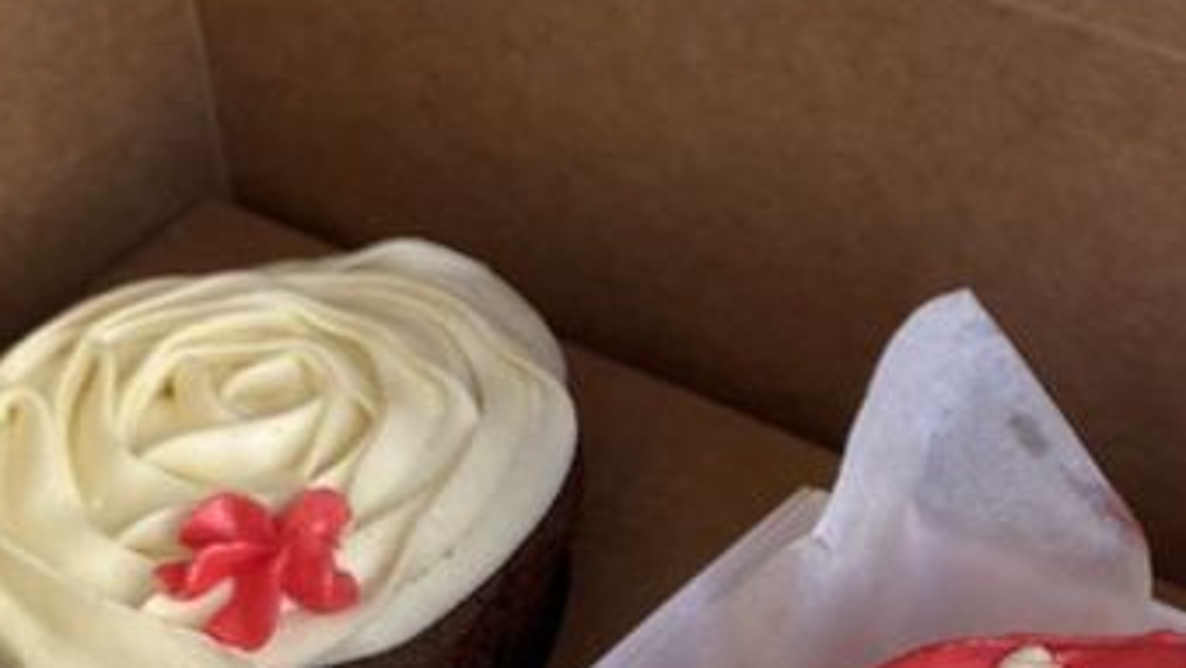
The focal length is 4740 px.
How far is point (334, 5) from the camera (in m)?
0.544
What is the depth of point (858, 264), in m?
0.527
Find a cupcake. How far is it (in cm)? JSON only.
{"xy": [267, 543], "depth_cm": 48.8}
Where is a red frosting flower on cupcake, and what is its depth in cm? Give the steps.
Position in the image: (264, 561)
Opposite edges: (159, 582), (351, 522)
Span in the image = √((351 - 159)² + (582 - 522)²) = 201 px
Physical span ≈ 2.1 cm
Depth = focal length · physical span / span in the image = 4740 · 2.1 / 201 = 49.5 cm
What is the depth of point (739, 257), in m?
0.537
